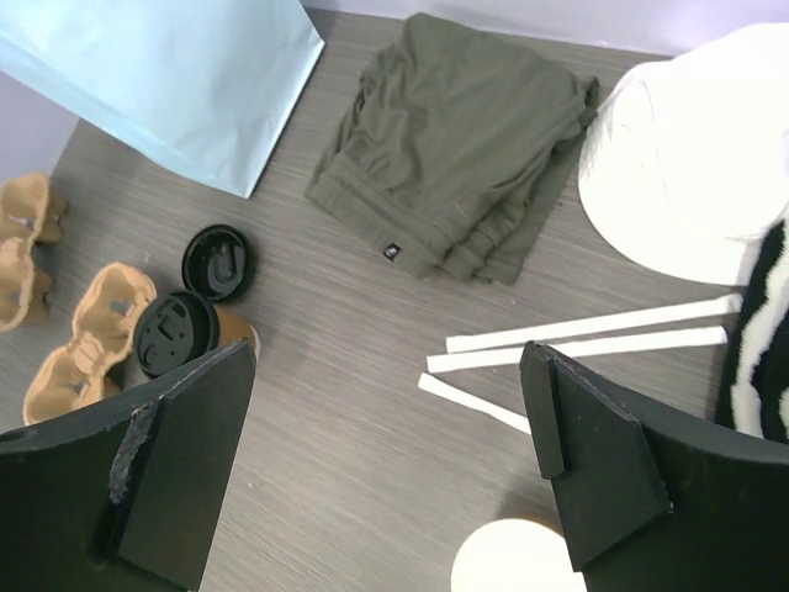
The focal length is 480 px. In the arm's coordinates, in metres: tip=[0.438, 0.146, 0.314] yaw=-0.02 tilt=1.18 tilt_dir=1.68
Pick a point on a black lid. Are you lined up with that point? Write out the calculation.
Black lid: at (176, 329)
Spot straight below the gripper: (496, 409)
Gap right in the picture ≈ -0.262 m
Gap up in the picture ≈ 0.065 m
Picture right, in the arm's axes = (cos(yaw), sin(yaw)) = (cos(-0.02), sin(-0.02)) = (1.000, -0.020)
Picture up, in the arm's axes = (-sin(yaw), cos(yaw)) = (0.020, 1.000)
Move = gap right · picture right + gap up · picture up = -0.262 · (1.000, -0.020) + 0.065 · (0.020, 1.000) = (-0.261, 0.070) m
Goal = tip + move = (0.438, 0.146) + (-0.261, 0.070) = (0.177, 0.216) m
Length of the move = √((-0.261)² + 0.070²) = 0.270 m
Lined up (within 0.02 m)? 0.270 ≥ 0.02, so no
